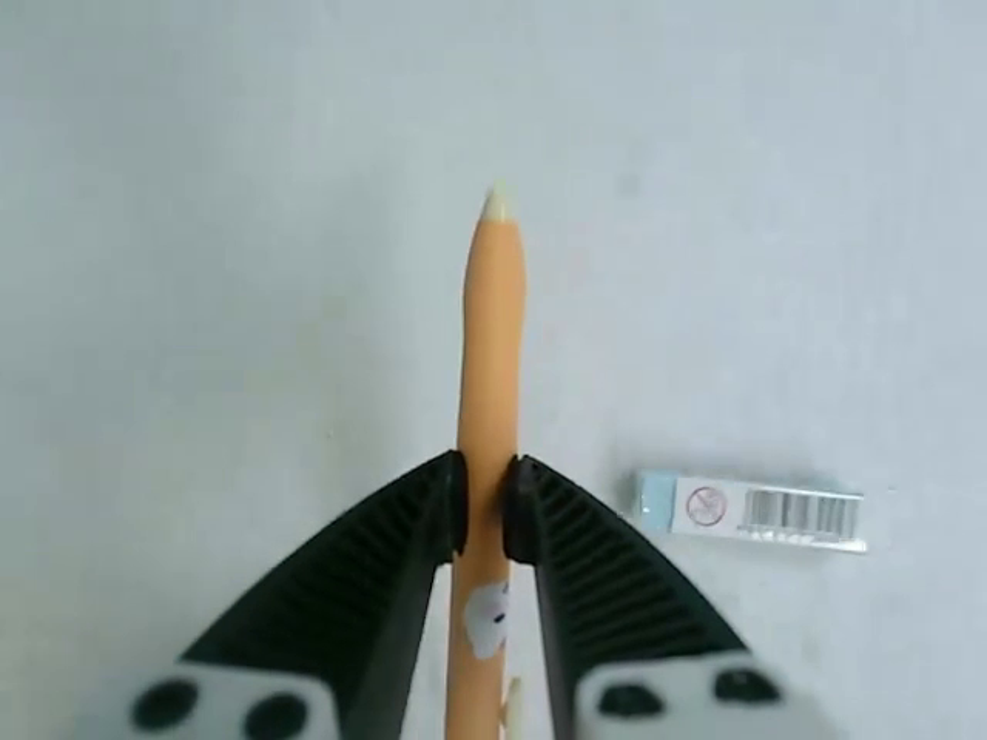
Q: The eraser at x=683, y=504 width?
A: About 14 millimetres.
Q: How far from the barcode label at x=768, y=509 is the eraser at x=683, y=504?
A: About 21 millimetres.
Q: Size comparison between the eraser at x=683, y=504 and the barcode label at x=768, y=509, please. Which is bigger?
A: The eraser.
